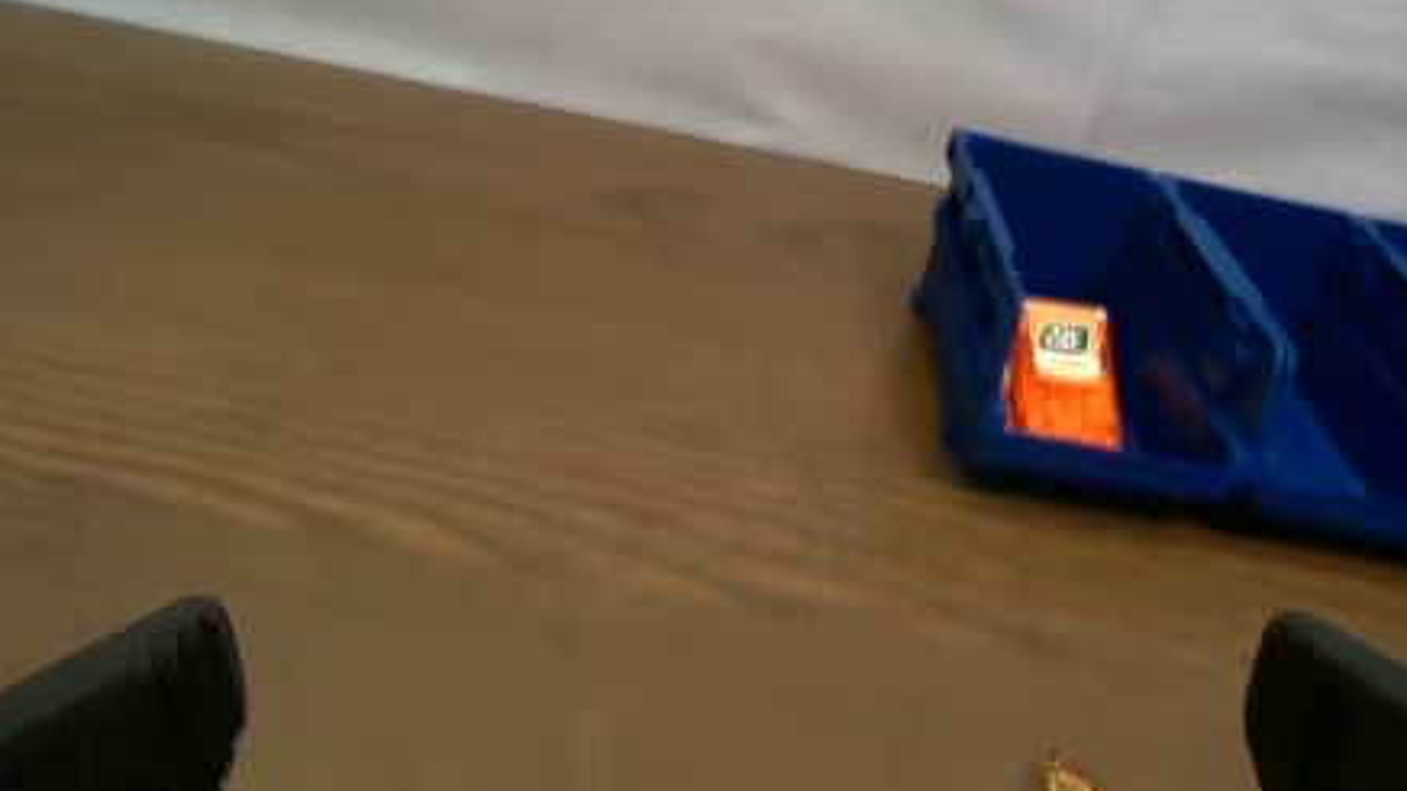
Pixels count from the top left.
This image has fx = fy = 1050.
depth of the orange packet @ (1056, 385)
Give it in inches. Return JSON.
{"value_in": 15.2}
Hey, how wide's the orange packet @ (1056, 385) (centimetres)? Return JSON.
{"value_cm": 3.9}
